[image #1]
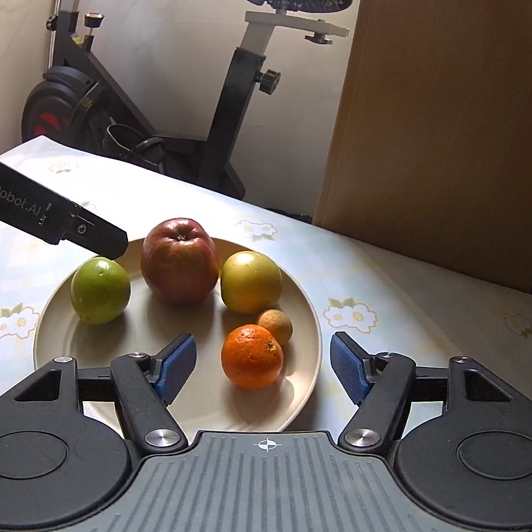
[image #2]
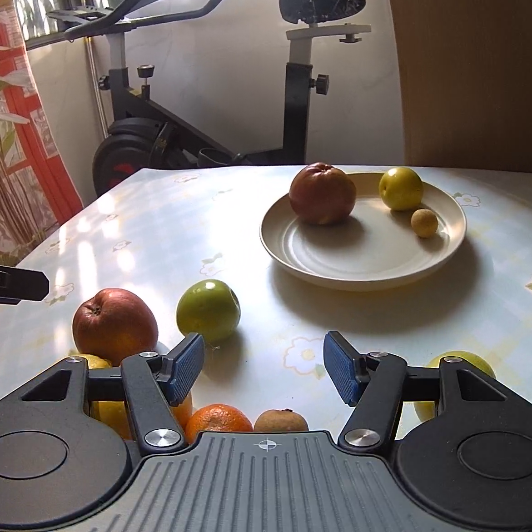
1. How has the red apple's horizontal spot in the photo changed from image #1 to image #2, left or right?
right
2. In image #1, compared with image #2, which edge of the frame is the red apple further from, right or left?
right
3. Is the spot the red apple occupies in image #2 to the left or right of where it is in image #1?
right
